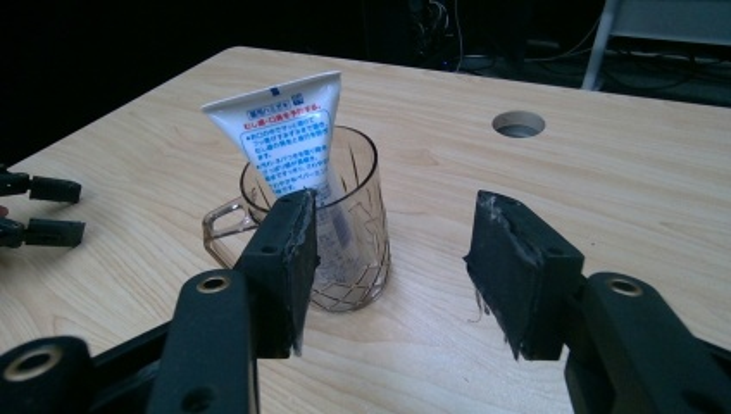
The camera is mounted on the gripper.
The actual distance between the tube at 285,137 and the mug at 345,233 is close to 5.9 centimeters.
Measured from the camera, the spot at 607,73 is 163.3 centimeters away.
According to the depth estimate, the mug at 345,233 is 19.7 centimeters from the camera.
